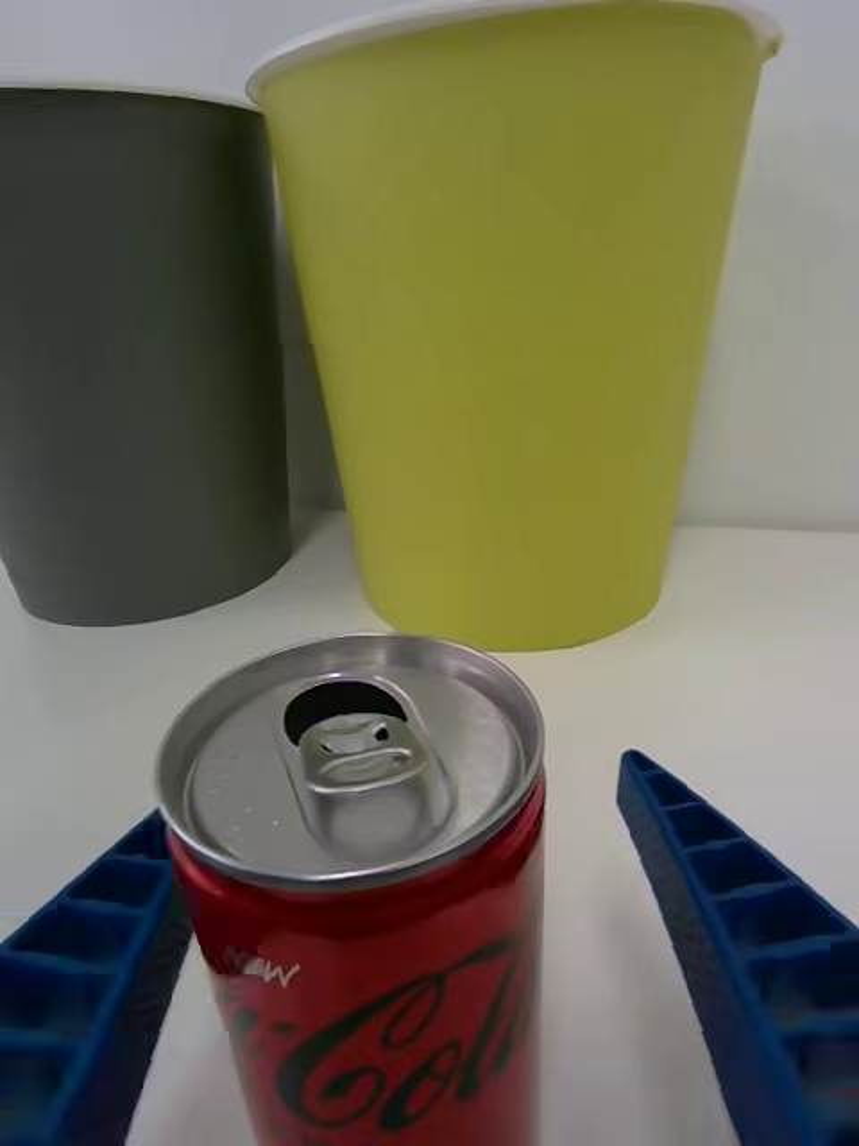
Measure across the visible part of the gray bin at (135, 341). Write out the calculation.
Actual size ≈ 22.7 cm
Edge pixels: (144, 95), (144, 618)
Size in the image = 618 - 95 = 523 px
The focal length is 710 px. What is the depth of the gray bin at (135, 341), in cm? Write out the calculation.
Distance = focal length * actual size / size in the image = 710 * 22.7 / 523 = 30.8 cm
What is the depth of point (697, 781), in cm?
23.0
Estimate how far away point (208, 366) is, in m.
0.324
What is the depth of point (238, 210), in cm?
31.1
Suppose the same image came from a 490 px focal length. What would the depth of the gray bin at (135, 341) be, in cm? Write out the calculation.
Distance = focal length * actual size / size in the image = 490 * 22.7 / 523 = 21.3 cm
